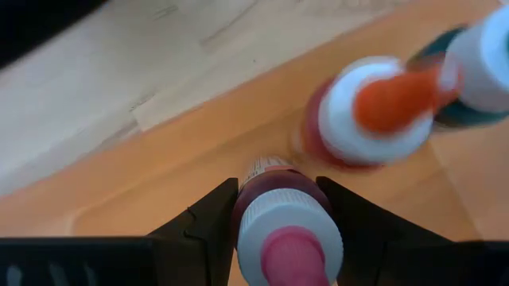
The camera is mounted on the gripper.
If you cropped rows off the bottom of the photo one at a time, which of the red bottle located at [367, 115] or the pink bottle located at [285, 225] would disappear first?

the pink bottle

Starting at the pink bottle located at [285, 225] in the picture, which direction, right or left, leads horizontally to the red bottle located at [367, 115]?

right

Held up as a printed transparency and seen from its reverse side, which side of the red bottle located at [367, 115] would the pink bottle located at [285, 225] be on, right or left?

right

